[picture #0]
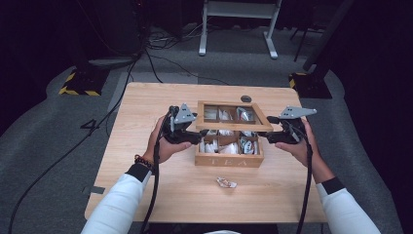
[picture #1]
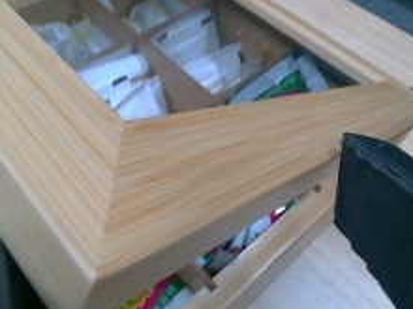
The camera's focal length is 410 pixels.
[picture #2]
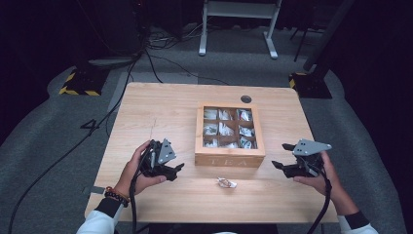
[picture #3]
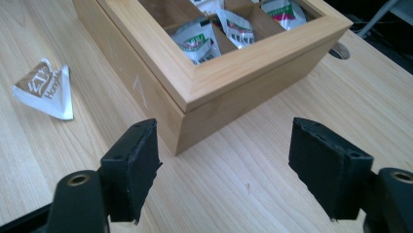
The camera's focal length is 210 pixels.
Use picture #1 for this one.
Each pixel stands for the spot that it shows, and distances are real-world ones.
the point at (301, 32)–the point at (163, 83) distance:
9.1 centimetres
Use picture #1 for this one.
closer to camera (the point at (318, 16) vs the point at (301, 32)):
the point at (301, 32)
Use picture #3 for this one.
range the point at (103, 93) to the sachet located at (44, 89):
5.1 centimetres
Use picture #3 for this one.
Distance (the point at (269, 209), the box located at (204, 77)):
13.8 centimetres
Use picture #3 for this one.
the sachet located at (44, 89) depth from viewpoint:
18.9 centimetres
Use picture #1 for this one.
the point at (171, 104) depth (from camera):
24.9 centimetres
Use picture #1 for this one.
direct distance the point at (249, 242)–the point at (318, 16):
30.0 centimetres
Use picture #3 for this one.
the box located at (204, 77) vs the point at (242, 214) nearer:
the box located at (204, 77)
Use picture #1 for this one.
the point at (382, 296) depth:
24.7 centimetres
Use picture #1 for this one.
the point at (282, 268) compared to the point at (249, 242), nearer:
the point at (249, 242)
